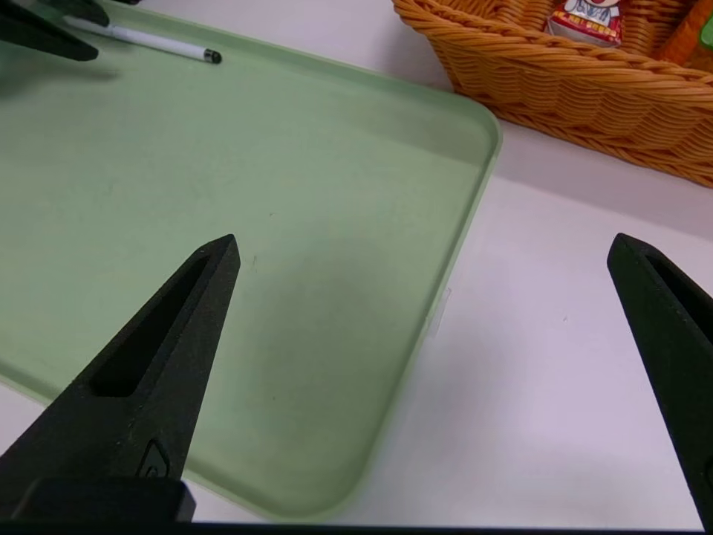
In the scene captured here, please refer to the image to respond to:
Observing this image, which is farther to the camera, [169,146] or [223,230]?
[169,146]

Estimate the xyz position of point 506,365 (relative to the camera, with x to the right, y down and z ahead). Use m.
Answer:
(0.078, 0.051, 0.246)

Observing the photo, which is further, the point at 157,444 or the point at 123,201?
the point at 123,201

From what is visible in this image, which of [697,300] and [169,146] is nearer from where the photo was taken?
[697,300]

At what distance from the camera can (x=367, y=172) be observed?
30.7 centimetres

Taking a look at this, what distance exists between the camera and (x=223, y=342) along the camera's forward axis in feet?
0.860

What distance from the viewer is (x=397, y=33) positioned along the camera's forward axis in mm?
369

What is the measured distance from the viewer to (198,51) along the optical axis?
0.362m

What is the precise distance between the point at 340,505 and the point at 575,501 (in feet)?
0.354

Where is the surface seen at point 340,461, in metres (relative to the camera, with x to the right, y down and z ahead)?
(-0.007, 0.093, 0.230)

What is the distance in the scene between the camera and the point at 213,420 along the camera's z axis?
24.4 centimetres

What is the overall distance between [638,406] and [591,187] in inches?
5.24

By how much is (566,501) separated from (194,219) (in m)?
0.253

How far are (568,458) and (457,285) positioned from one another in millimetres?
103

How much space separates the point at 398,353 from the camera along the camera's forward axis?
0.252 m

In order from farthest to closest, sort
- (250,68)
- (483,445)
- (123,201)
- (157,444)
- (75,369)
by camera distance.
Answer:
(250,68) → (123,201) → (75,369) → (483,445) → (157,444)

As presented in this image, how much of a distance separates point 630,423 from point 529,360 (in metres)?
0.056

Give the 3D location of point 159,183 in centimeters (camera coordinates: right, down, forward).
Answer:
(-12.6, -5.4, 31.5)

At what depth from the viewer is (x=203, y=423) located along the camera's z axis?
24.3 centimetres

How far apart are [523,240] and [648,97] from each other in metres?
0.095

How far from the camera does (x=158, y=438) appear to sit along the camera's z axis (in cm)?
7.4

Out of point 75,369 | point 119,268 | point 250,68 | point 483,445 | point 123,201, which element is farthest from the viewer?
point 250,68

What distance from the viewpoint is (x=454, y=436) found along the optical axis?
0.232 meters
